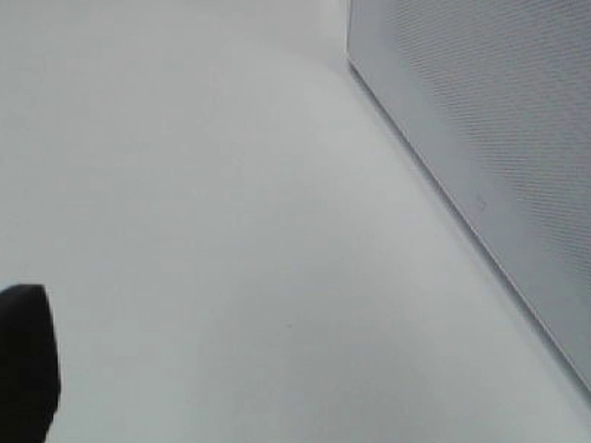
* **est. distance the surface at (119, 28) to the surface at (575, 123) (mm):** 386
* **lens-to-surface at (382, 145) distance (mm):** 497
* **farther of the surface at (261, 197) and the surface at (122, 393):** surface at (261, 197)
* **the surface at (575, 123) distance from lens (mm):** 318
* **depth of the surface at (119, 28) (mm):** 577
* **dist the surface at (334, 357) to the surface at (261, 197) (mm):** 119
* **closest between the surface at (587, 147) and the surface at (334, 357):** surface at (587, 147)
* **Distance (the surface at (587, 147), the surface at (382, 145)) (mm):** 195
